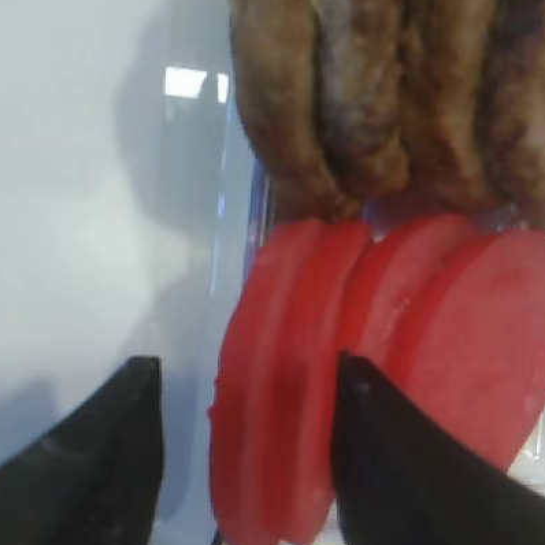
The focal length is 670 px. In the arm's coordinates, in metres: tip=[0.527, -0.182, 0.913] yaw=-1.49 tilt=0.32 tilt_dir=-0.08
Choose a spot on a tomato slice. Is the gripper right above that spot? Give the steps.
Tomato slice: pixel (275, 388)
Where the gripper would land: (247, 395)
Offset right in the image ≈ 0.006 m
Offset up in the image ≈ 0.001 m
Image right, in the arm's axes = (cos(yaw), sin(yaw)) = (cos(-1.49), sin(-1.49)) = (0.081, -0.997)
Image up, in the arm's axes = (-sin(yaw), cos(yaw)) = (0.997, 0.081)
Move = offset right * image right + offset up * image up = 0.006 * (0.081, -0.997) + 0.001 * (0.997, 0.081) = (0.001, -0.006) m
Goal = tip + move = (0.527, -0.182) + (0.001, -0.006) = (0.528, -0.188) m
Length of the move = sqrt(0.001^2 + (-0.006)^2) = 0.006 m
Lined up (within 0.02 m)? 0.006 < 0.02, so yes
